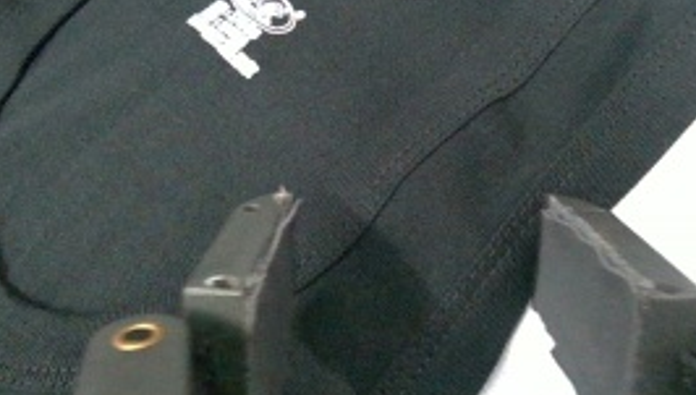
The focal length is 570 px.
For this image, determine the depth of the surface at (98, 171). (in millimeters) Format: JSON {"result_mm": 137}
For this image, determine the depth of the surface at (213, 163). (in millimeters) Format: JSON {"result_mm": 131}
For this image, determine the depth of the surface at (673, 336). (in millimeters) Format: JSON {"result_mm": 65}
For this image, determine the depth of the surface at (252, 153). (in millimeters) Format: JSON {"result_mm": 130}
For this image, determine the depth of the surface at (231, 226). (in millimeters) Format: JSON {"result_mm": 86}
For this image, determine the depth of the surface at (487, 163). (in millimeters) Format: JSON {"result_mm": 115}
